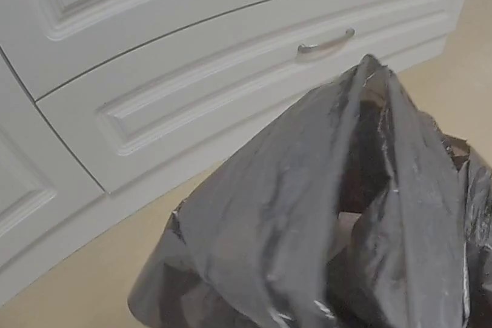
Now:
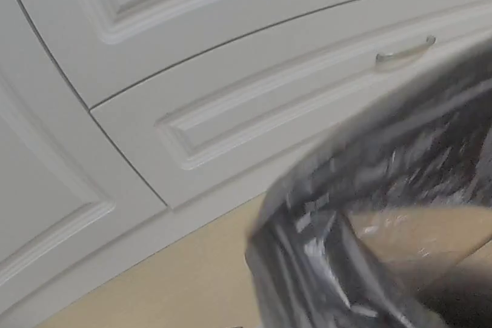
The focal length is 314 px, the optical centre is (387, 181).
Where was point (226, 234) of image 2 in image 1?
[158, 217]
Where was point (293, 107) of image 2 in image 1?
[221, 95]
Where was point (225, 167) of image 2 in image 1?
[158, 152]
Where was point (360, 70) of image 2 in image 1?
[283, 60]
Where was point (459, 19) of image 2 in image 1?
[378, 14]
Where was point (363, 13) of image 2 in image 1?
[286, 9]
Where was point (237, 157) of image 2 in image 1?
[170, 143]
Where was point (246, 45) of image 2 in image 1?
[178, 39]
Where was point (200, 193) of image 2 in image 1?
[136, 178]
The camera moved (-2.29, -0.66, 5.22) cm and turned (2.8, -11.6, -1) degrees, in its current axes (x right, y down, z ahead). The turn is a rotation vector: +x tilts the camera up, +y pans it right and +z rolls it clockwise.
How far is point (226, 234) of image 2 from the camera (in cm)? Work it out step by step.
Same point in image 1: (158, 217)
Lens distortion: too large to triangulate
Depth by eye ≈ 44.8 cm
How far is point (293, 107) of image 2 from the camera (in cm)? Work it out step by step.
Same point in image 1: (221, 95)
Lens distortion: too large to triangulate
Depth by eye ≈ 41.4 cm
